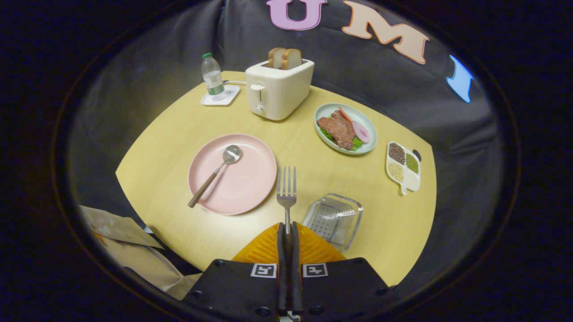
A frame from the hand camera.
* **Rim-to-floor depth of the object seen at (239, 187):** 0.025 m
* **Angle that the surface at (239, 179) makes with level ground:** 0°
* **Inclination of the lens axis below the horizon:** 65°
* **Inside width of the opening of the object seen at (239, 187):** 0.198 m
